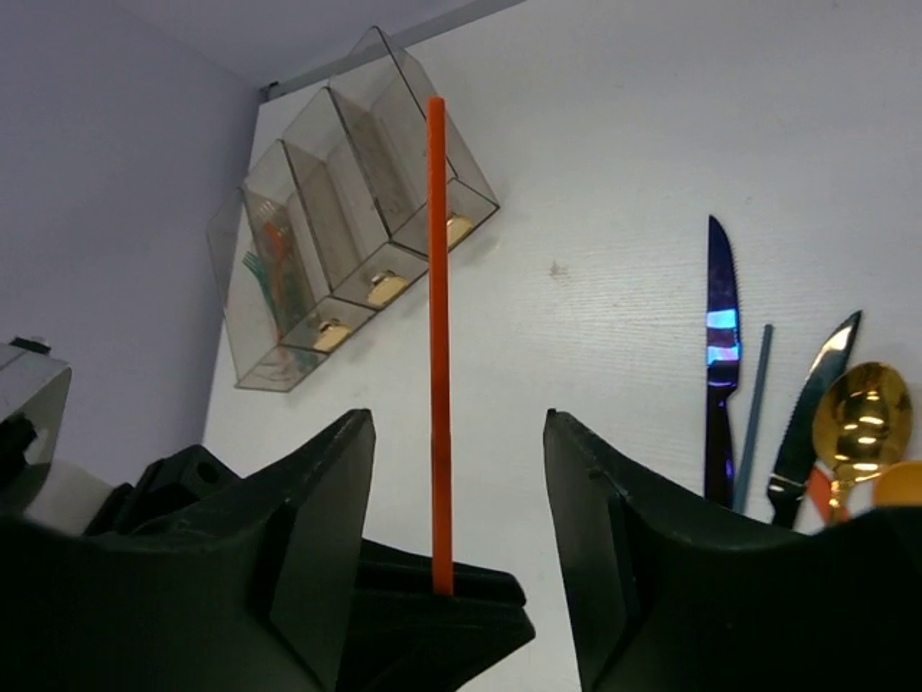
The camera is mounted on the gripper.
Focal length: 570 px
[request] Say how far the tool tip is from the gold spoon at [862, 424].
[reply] 253 millimetres
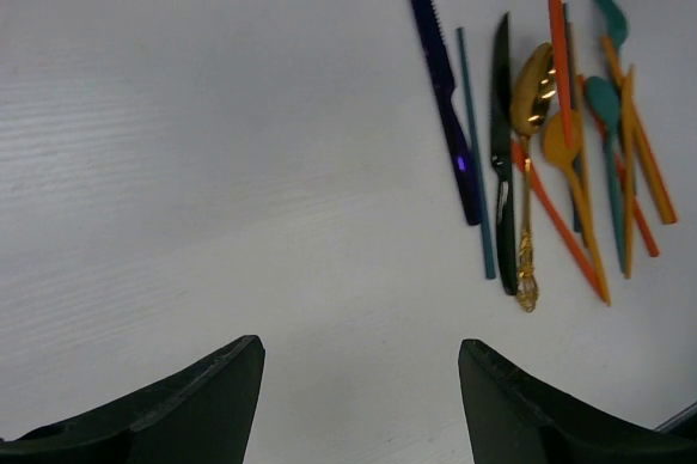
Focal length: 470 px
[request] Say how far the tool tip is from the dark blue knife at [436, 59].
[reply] 260 millimetres
